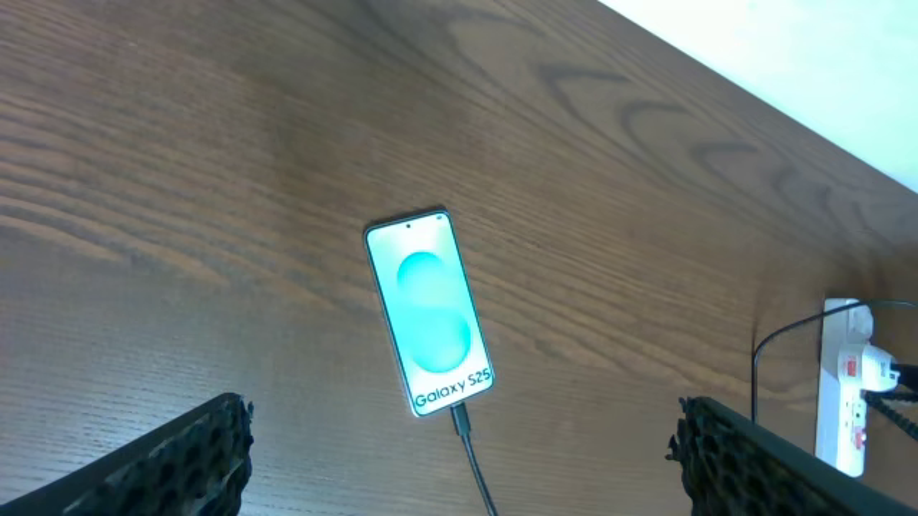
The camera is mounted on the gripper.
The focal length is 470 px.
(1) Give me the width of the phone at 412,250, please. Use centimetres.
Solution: 6.7 cm.
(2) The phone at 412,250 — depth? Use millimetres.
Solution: 353 mm.
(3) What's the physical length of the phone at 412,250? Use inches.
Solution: 5.9 in.
